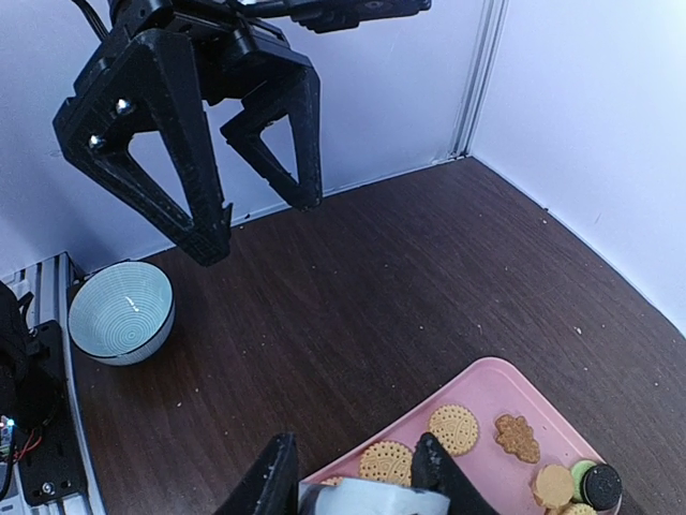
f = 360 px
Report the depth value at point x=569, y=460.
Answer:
0.27 metres
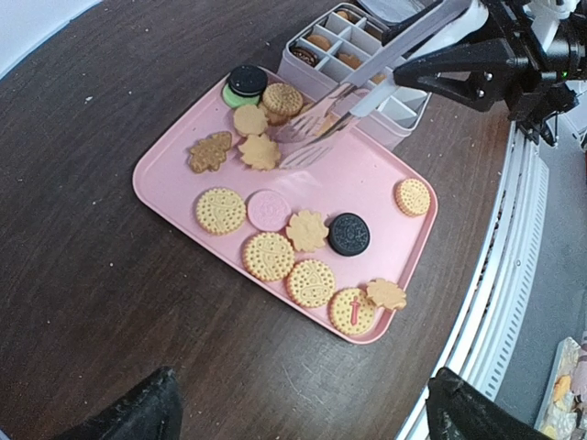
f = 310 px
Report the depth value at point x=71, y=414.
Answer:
0.20 metres
